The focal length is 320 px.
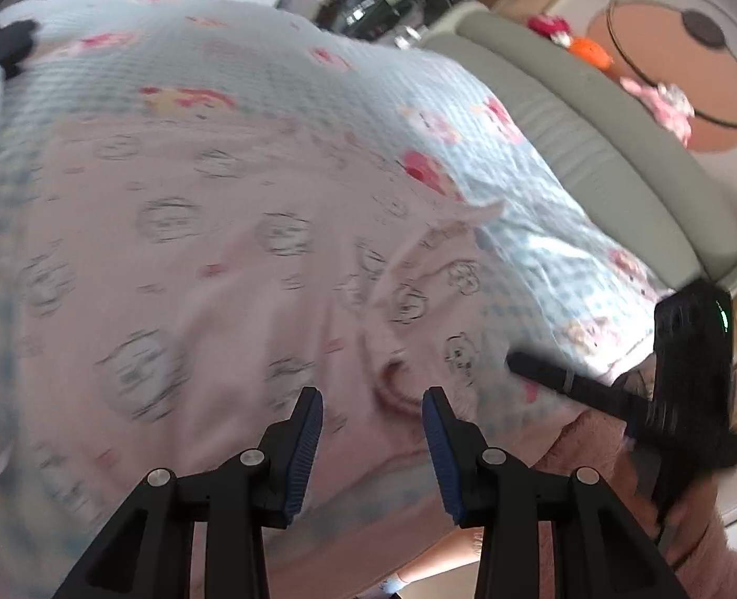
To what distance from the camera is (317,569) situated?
0.111m

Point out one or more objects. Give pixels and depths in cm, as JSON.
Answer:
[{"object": "pink garment", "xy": [179, 258], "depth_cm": 15.7}, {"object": "bed", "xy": [284, 70], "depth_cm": 46.5}, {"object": "grey padded headboard", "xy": [587, 138], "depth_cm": 71.9}]

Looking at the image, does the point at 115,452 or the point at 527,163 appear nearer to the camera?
the point at 115,452

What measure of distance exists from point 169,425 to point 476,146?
75.5 cm

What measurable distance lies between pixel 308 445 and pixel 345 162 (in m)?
0.320

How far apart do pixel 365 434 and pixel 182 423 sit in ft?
0.312

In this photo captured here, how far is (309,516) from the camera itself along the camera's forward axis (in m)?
0.125

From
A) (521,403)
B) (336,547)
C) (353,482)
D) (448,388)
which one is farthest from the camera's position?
(521,403)

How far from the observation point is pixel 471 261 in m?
0.342

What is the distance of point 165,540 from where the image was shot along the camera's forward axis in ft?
0.152

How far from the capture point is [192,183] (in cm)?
19.4

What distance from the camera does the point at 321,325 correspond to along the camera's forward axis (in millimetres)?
187

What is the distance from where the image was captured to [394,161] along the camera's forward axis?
431 millimetres

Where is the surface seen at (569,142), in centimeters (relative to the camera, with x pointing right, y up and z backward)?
(59.5, 47.5, -74.6)

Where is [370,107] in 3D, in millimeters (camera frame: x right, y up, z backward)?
(4, 374, -551)

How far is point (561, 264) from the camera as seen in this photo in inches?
17.61

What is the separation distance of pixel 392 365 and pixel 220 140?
23.9 centimetres

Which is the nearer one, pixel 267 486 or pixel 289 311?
pixel 267 486
